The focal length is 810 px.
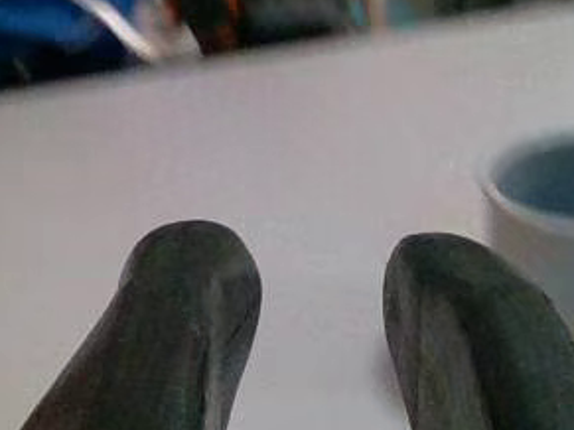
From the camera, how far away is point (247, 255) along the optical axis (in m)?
0.098

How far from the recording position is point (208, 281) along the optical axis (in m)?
0.082

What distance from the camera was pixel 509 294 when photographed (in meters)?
0.079

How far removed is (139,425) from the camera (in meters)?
0.062

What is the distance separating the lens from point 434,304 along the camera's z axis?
85mm

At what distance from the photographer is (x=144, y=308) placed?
7.6 centimetres

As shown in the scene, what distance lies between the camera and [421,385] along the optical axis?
0.092m

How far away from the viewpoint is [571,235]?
0.276 metres

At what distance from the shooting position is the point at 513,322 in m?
0.074
